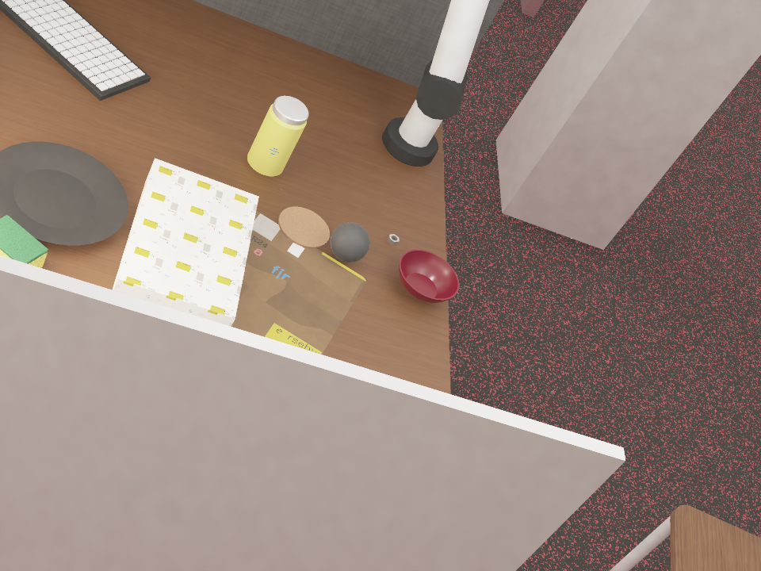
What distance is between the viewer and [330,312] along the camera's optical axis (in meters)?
2.02

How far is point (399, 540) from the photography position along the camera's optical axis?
5.133 ft

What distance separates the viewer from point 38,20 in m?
2.18

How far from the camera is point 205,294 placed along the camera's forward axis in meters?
1.84

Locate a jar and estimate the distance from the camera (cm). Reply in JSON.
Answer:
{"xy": [277, 136], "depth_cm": 211.3}

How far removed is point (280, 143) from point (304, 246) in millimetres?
194

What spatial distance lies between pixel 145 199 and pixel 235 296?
230 mm

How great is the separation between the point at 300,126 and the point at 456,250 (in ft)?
4.64

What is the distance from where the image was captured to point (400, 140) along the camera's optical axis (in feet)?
7.81

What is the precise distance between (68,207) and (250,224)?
0.30 metres

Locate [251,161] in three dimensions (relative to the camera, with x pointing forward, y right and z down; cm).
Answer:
(217.2, -23.9, -23.0)

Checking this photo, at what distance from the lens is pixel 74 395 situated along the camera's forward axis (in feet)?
4.47

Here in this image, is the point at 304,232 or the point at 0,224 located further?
the point at 304,232

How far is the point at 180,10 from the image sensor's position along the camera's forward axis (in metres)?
2.42

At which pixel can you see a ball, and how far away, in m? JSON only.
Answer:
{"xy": [349, 242], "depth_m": 2.069}

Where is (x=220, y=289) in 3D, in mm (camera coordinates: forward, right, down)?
(1861, -254, 6)

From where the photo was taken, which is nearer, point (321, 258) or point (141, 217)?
point (141, 217)

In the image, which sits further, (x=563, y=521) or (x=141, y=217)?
(x=141, y=217)

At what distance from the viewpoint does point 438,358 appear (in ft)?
6.75
